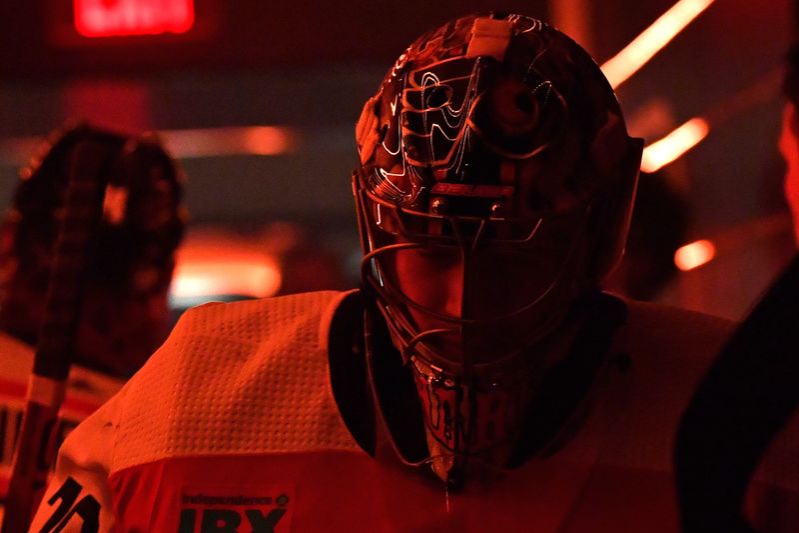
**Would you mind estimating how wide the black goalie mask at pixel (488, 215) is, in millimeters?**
Something like 207 millimeters.

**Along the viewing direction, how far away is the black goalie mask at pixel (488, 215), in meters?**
I'd say 1.492 meters.

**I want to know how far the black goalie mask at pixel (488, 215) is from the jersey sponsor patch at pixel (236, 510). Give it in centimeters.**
It comes to 30.3 centimeters.

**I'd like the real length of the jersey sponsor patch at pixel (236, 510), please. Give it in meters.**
0.087 meters end to end.

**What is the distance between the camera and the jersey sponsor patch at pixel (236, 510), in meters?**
It's roughly 1.547 meters from the lens.

